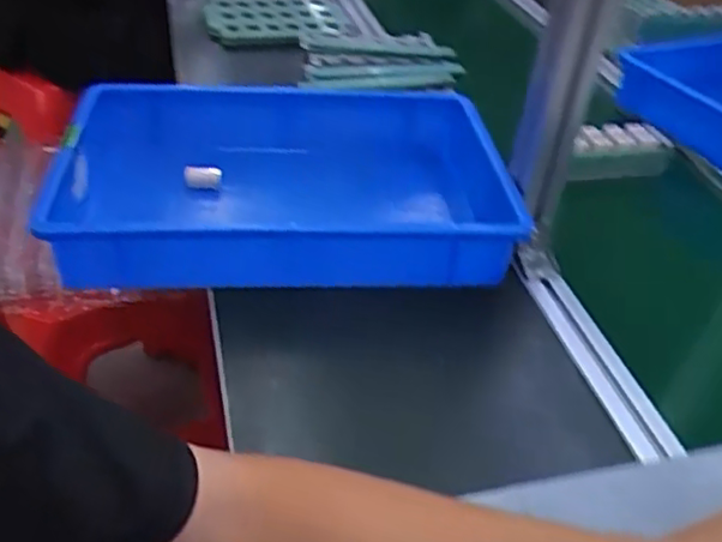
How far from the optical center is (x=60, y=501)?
328 mm

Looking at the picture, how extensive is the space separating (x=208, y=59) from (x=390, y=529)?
955 millimetres

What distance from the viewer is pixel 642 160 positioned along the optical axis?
0.949 meters

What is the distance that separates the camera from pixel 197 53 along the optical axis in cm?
120.7

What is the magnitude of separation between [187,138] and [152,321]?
0.389 meters

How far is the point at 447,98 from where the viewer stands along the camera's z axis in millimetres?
884

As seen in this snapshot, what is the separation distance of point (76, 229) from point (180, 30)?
75.6cm

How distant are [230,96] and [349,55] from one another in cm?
23.7

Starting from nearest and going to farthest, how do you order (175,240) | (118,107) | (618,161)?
(175,240) → (118,107) → (618,161)

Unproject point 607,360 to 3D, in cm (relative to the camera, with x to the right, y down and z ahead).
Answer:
(21.9, 7.9, 65.6)

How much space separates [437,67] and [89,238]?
1.801 feet

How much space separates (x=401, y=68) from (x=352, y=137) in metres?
0.179

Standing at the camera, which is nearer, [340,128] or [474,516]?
[474,516]

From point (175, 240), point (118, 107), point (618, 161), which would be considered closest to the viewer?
point (175, 240)

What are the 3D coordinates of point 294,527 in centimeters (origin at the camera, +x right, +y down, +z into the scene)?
(-3.6, 14.0, 40.3)

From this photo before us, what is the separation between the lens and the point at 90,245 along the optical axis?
627 millimetres

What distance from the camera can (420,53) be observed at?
1.065m

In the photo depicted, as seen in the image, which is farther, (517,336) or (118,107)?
(118,107)

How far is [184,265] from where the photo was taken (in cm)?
64.5

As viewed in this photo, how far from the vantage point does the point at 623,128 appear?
0.954m

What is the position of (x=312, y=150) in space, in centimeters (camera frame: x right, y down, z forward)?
(-5.8, -14.4, 88.5)

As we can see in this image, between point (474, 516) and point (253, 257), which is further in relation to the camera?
point (253, 257)

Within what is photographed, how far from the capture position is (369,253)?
0.659 metres
